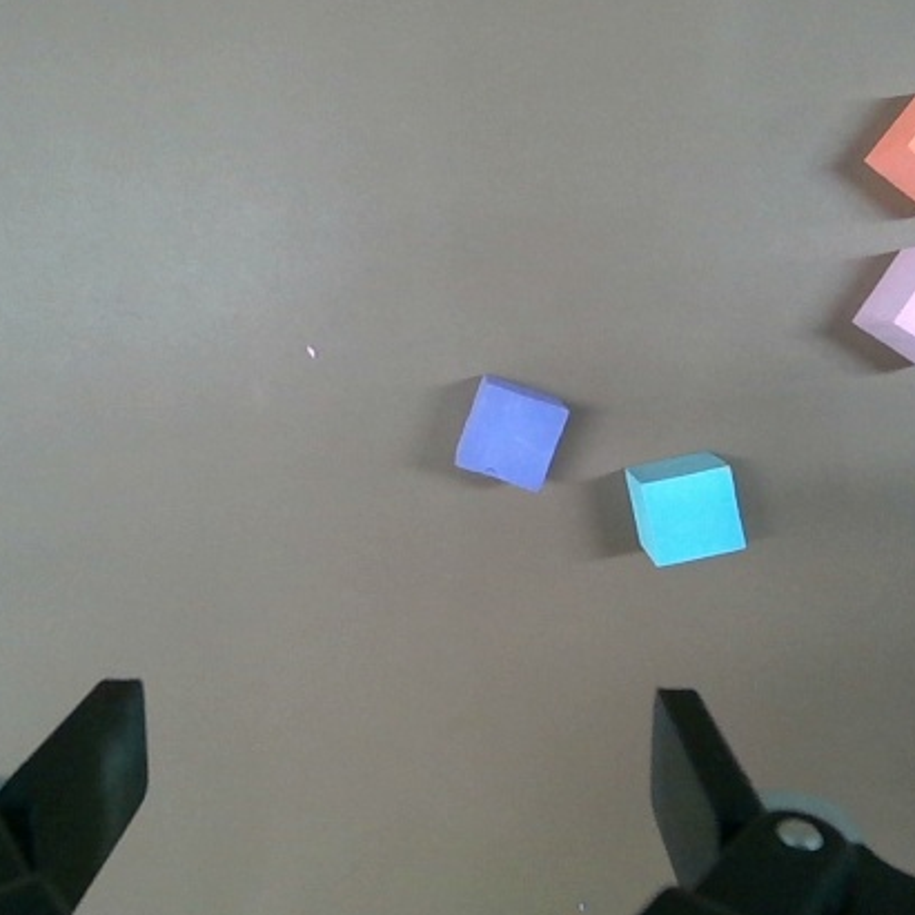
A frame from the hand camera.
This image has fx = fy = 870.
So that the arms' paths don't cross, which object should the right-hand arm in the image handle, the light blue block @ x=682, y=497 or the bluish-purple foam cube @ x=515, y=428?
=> The light blue block.
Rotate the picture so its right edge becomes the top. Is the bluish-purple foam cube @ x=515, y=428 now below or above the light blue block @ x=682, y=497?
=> Below.
